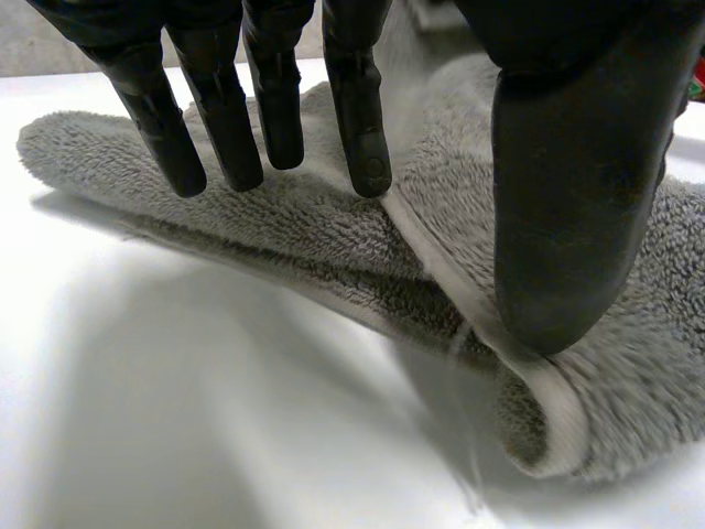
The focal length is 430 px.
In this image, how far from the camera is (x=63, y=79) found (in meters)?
0.566

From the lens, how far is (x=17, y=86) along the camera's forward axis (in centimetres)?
52.8
